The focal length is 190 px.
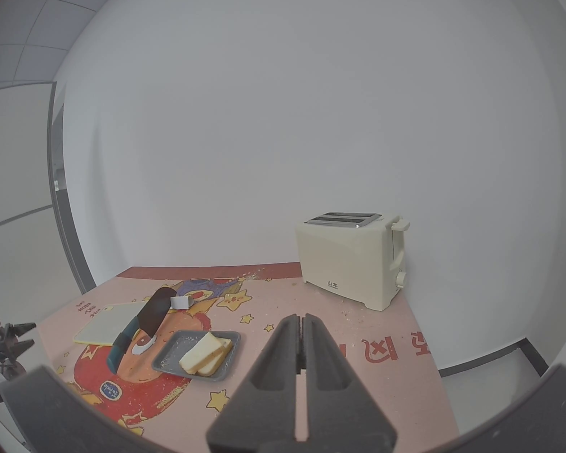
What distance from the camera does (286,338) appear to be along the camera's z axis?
0.075m

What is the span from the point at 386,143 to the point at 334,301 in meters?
0.430

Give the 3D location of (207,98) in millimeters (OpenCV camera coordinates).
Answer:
(-265, -431, 537)

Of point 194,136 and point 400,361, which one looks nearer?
point 400,361

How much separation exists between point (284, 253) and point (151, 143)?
0.699 m

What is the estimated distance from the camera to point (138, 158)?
689mm

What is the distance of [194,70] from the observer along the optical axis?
1.704ft

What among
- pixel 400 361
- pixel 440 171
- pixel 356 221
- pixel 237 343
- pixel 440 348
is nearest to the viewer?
pixel 400 361

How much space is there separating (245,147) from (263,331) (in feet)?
1.641

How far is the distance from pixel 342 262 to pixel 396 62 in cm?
57.1

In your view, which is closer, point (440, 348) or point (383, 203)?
point (383, 203)

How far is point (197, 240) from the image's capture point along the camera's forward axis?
69.2 cm

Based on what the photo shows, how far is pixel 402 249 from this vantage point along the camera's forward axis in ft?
1.106

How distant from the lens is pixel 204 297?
1.618 feet

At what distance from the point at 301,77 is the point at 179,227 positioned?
68.7 centimetres

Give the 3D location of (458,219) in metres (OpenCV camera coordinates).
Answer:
(0.524, -0.018, 0.417)

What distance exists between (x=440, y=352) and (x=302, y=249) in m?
0.811

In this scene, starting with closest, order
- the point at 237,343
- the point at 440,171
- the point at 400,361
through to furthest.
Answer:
1. the point at 400,361
2. the point at 237,343
3. the point at 440,171

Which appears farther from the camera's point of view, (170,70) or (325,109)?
(170,70)

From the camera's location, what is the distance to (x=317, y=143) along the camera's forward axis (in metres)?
0.488

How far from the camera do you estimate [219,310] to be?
42.1 cm

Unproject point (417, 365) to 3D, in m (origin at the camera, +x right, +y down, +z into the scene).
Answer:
(0.178, 0.194, 0.180)

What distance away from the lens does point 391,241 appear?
11.68 inches
